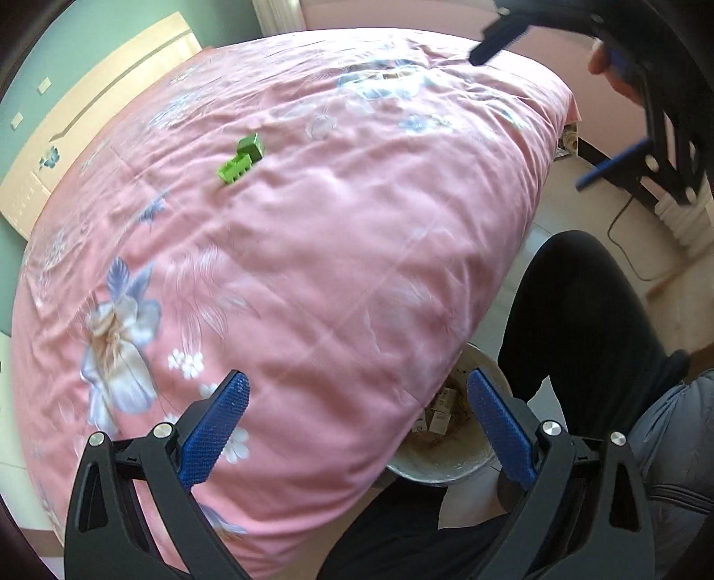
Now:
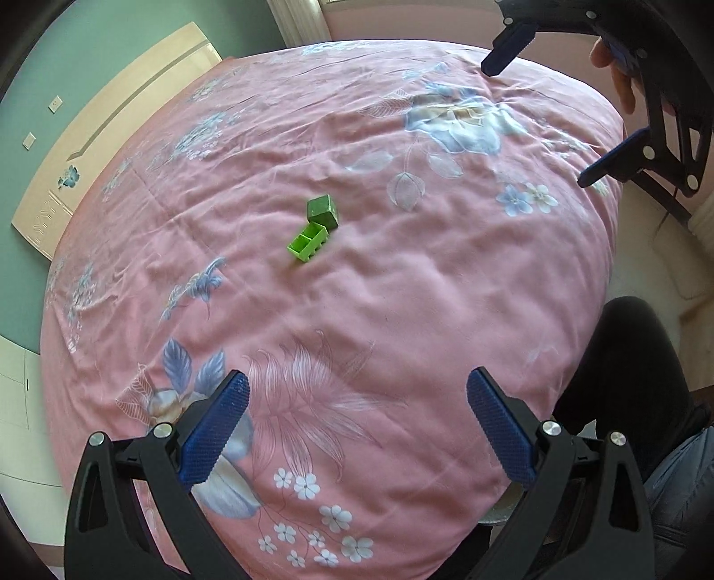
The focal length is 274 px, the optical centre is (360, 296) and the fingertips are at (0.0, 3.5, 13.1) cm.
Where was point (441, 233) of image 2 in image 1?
[344, 152]
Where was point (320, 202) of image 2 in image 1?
[248, 139]
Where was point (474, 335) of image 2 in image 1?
[355, 214]
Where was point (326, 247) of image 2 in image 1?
[249, 172]
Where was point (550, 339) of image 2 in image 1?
[442, 224]
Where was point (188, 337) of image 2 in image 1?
[130, 253]
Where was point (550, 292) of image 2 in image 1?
[443, 187]
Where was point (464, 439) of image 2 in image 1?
[339, 307]
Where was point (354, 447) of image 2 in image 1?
[237, 320]
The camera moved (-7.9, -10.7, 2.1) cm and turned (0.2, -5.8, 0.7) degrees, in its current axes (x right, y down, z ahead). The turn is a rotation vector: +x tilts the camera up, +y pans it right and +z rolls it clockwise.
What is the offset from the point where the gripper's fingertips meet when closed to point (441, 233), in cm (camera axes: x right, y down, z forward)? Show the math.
Match in image 1: (344, 152)
Lens distortion: too large to triangulate
Depth by eye ≈ 27.9 cm
Right of the camera ≈ 8.7 cm
Down from the camera ≈ -6.8 cm
From the fingertips = (right, down, depth) - fingertips = (8.7, -6.8, 27.9) - (0.0, 3.5, 13.1) = (8.7, -10.3, 14.8) cm
Would closing now pinch that exact spot? no
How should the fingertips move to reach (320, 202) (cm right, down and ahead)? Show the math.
Match in image 1: (248, 139)
Lens distortion: too large to triangulate
Depth by eye ≈ 31.0 cm
Right of the camera ≈ -4.7 cm
Down from the camera ≈ -11.2 cm
From the fingertips = (right, down, depth) - fingertips = (-4.7, -11.2, 31.0) - (0.0, 3.5, 13.1) = (-4.7, -14.7, 17.9) cm
Would closing now pinch that exact spot? no
